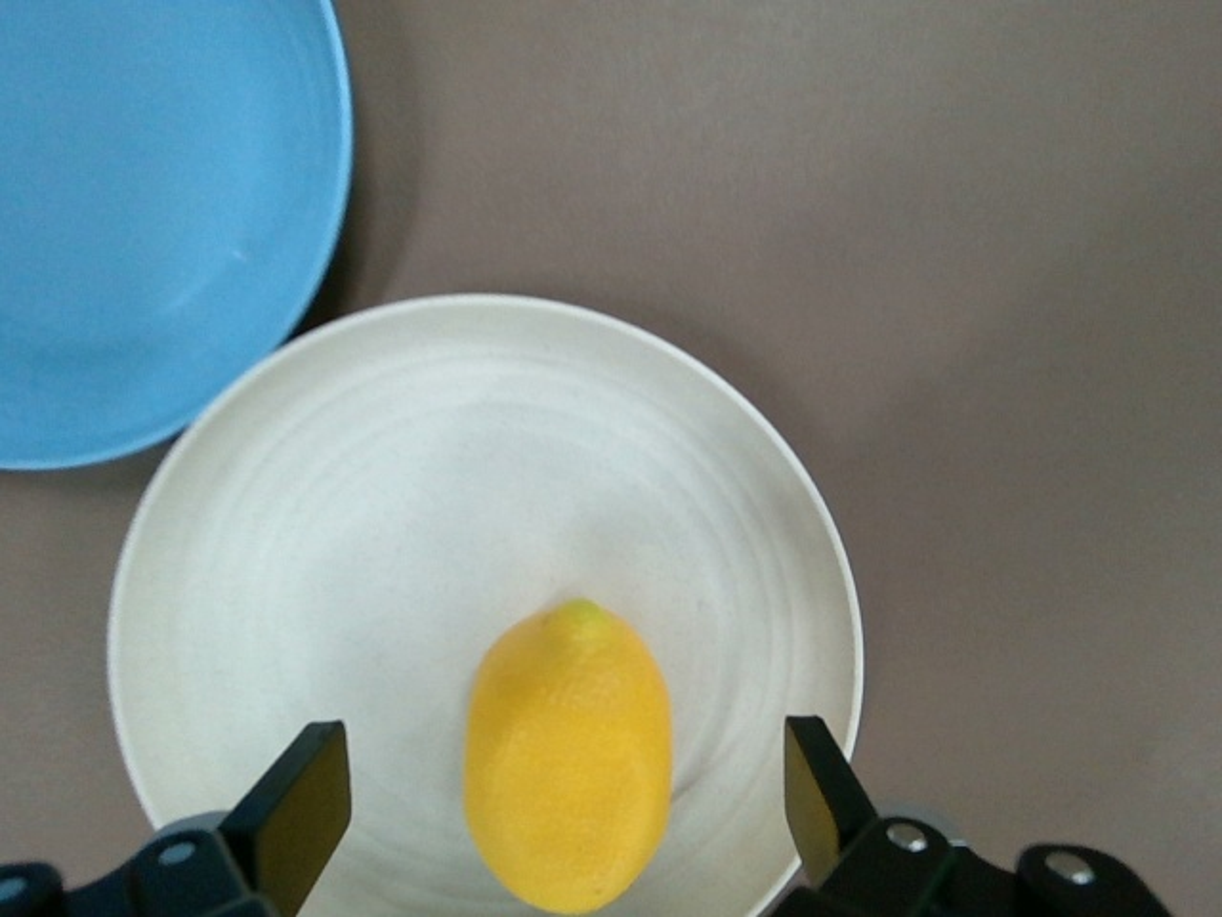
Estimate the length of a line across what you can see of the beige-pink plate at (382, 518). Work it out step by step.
Actual size ≈ 21.2 cm
Opposite edges: (109, 605), (858, 605)
Apparent size = 858 - 109 = 749 px
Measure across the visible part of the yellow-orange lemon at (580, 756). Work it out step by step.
Actual size ≈ 5.8 cm
Opposite edges: (464, 756), (673, 756)
Apparent size = 673 - 464 = 209 px
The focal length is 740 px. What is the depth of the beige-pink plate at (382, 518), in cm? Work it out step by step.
Distance = focal length * actual size / apparent size = 740 * 21.2 / 749 = 20.9 cm
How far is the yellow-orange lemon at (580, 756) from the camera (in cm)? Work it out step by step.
Distance = focal length * actual size / apparent size = 740 * 5.8 / 209 = 20.5 cm
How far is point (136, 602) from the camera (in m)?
0.208
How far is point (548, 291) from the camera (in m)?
0.236
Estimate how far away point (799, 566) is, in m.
0.223
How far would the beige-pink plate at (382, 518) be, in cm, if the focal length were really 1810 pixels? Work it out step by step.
Distance = focal length * actual size / apparent size = 1810 * 21.2 / 749 = 51.2 cm
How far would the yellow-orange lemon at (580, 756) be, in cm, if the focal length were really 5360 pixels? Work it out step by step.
Distance = focal length * actual size / apparent size = 5360 * 5.8 / 209 = 148.7 cm
